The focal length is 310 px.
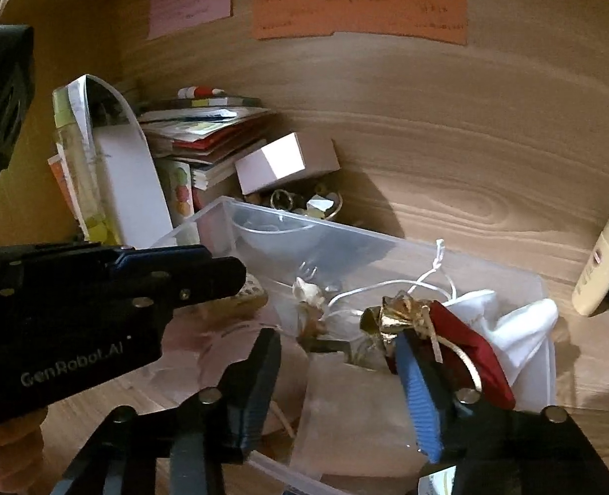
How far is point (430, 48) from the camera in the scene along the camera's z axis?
20.6 centimetres

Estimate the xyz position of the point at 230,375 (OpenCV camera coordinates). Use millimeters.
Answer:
(-24, 39, 88)

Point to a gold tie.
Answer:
(404, 315)

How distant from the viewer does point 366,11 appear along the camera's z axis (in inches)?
8.29

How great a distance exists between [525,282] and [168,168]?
1.007 feet

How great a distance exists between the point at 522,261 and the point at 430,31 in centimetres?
24.2

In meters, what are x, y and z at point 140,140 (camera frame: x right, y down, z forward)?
(-0.141, -0.092, 0.225)

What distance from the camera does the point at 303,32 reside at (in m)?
0.246

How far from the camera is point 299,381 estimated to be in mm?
134

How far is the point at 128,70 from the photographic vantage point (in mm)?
360

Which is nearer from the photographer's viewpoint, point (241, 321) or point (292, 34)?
point (241, 321)

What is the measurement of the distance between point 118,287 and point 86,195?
29.2 centimetres

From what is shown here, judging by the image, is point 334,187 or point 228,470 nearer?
point 228,470

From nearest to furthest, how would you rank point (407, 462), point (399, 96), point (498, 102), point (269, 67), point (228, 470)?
point (407, 462), point (228, 470), point (498, 102), point (399, 96), point (269, 67)

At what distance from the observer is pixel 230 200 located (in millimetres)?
254

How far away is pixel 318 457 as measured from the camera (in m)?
0.106

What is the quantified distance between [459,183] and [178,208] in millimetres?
270

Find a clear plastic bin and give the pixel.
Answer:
(516, 279)

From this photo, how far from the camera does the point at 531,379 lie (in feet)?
0.380

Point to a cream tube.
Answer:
(603, 269)
